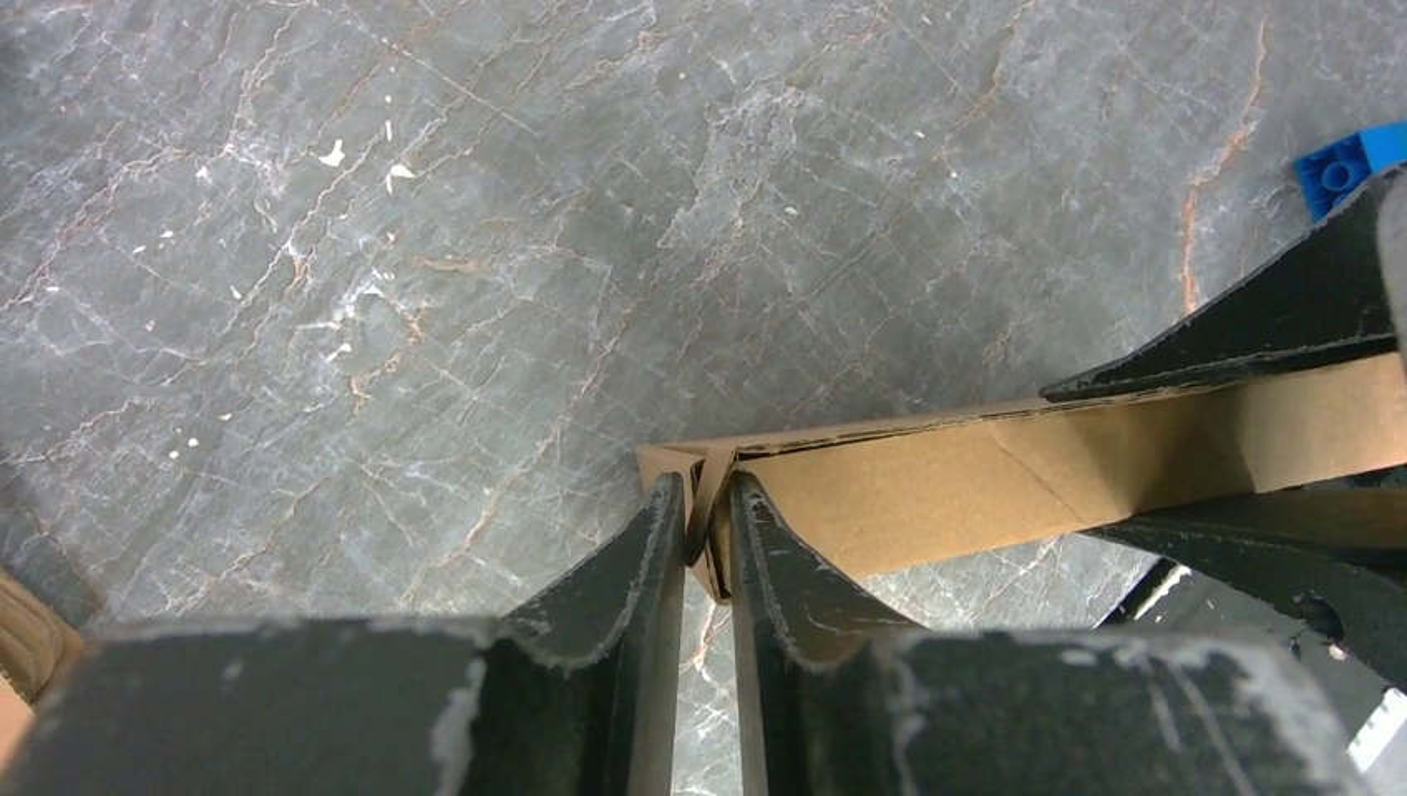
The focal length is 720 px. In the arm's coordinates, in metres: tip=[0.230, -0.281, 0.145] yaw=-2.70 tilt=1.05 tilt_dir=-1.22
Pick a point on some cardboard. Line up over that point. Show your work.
Cardboard: pixel (901, 493)
Spot straight below the gripper: (650, 502)
Error right in the picture ~ 0.044 m
Error up in the picture ~ -0.001 m
Picture right, in the arm's axes = (cos(yaw), sin(yaw)) = (cos(-2.70), sin(-2.70)) = (-0.904, -0.427)
Picture up, in the arm's axes = (-sin(yaw), cos(yaw)) = (0.427, -0.904)
Move = error right * picture right + error up * picture up = 0.044 * (-0.904, -0.427) + (-0.001) * (0.427, -0.904) = (-0.040, -0.018) m
New position = tip + move = (0.230, -0.281) + (-0.040, -0.018) = (0.190, -0.299) m
Length of the move = sqrt((-0.040)**2 + (-0.018)**2) = 0.044 m
Lined up before moving (within 0.02 m)? 0.044 >= 0.02, so no
